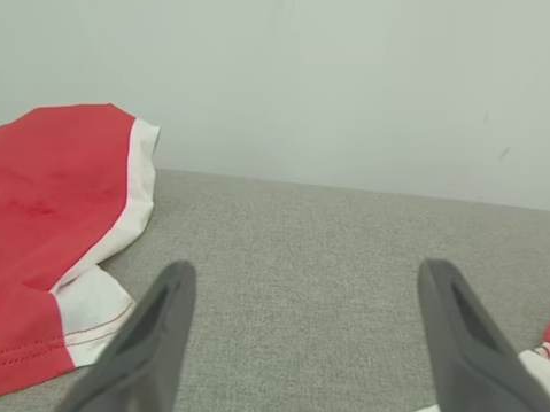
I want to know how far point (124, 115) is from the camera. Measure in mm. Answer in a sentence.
Seen from the camera, point (124, 115) lies at a depth of 393 millimeters.
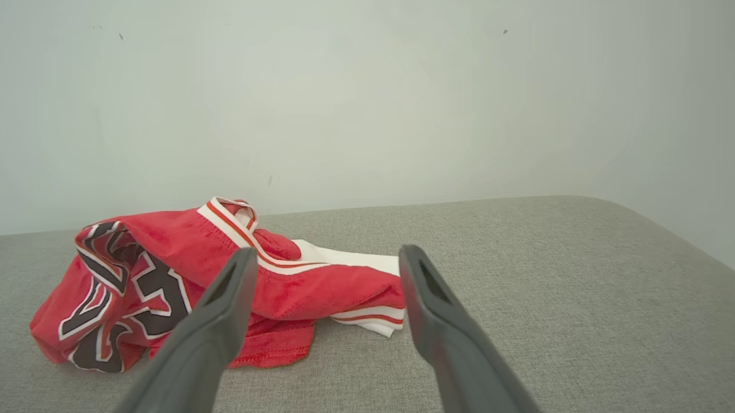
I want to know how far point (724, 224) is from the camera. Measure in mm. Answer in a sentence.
Seen from the camera, point (724, 224) lies at a depth of 651 millimeters.
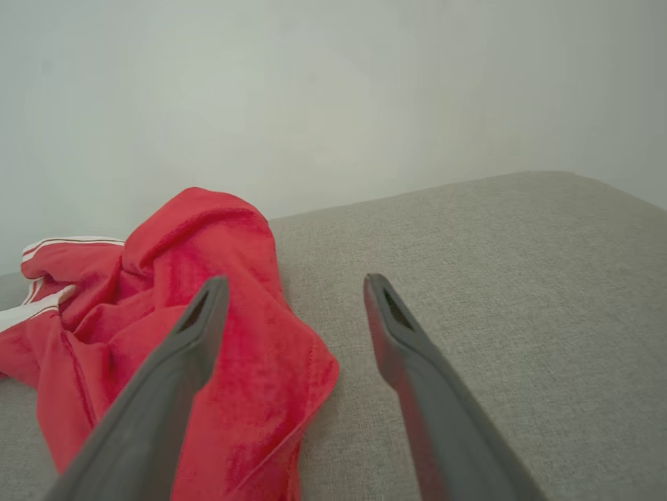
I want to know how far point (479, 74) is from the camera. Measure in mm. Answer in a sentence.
Seen from the camera, point (479, 74) lies at a depth of 519 millimeters.
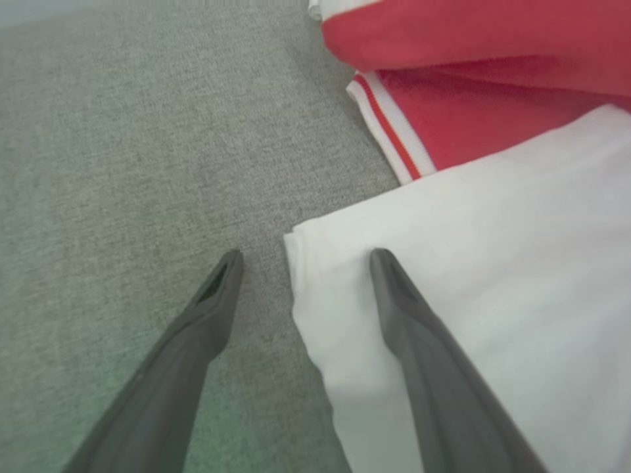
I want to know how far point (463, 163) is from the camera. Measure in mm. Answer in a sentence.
Seen from the camera, point (463, 163) lies at a depth of 115 millimeters.
